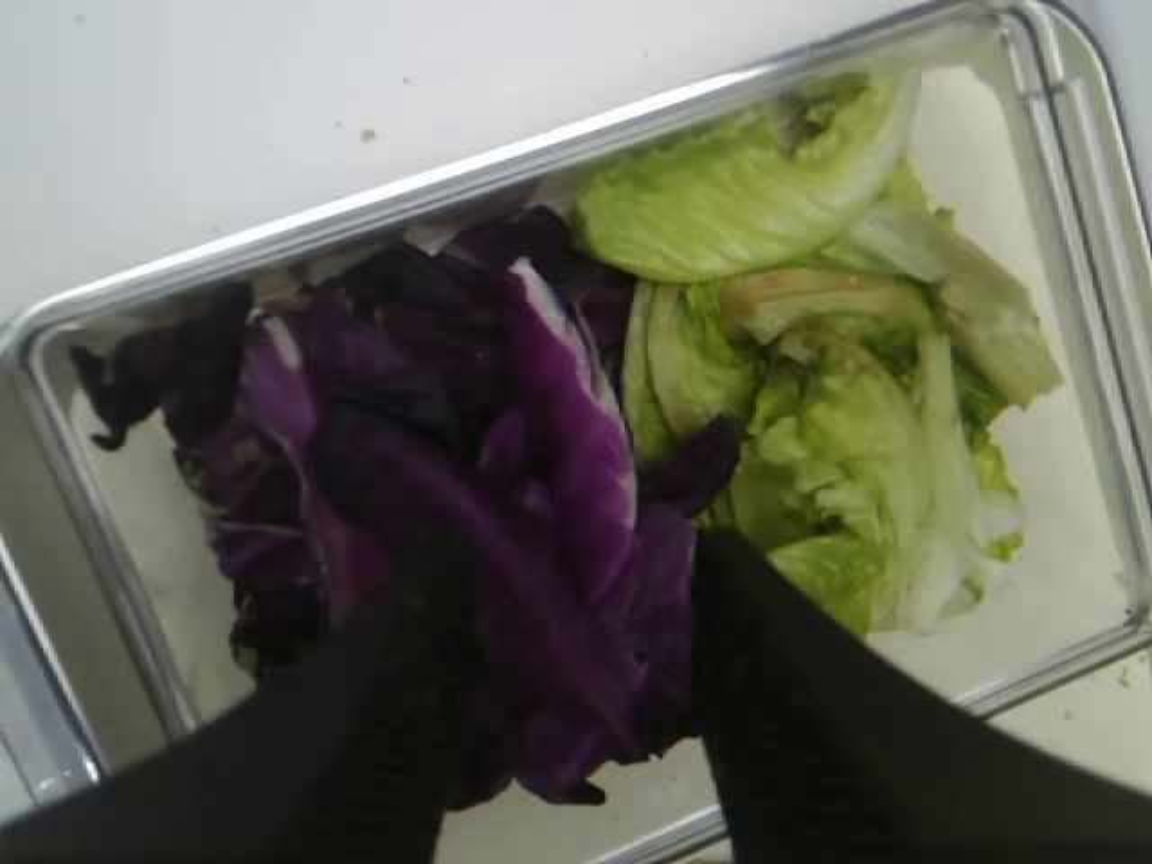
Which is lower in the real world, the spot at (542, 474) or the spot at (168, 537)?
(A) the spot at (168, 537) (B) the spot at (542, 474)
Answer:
(A) the spot at (168, 537)
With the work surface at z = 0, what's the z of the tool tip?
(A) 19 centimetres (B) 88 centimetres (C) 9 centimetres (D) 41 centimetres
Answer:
(C) 9 centimetres
